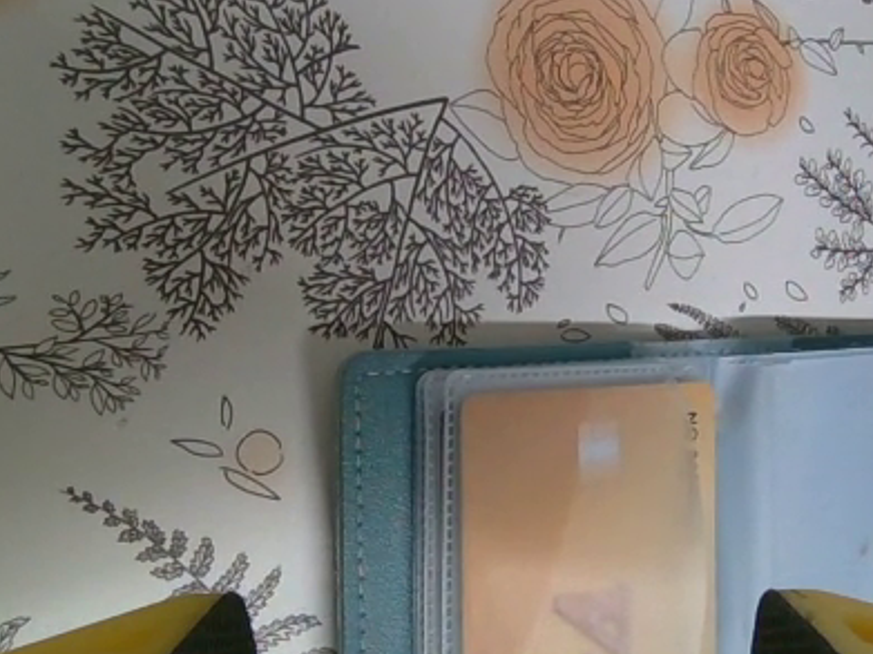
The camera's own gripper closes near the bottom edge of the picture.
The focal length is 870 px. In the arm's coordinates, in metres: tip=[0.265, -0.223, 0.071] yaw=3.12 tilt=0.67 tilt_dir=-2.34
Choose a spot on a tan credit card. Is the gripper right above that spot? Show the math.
Tan credit card: pixel (579, 603)
Where the gripper would land: (350, 538)
Error right in the picture ≈ 0.039 m
Error up in the picture ≈ -0.015 m
Picture right, in the arm's axes = (cos(yaw), sin(yaw)) = (cos(3.12), sin(3.12)) = (-1.000, 0.022)
Picture up, in the arm's axes = (-sin(yaw), cos(yaw)) = (-0.022, -1.000)
Move = error right × picture right + error up × picture up = 0.039 × (-1.000, 0.022) + (-0.015) × (-0.022, -1.000) = (-0.039, 0.016) m
Goal = tip + move = (0.265, -0.223) + (-0.039, 0.016) = (0.226, -0.207) m
Distance to move = √((-0.039)² + 0.016²) = 0.042 m
Lined up (within 0.02 m)? 0.042 ≥ 0.02, so no
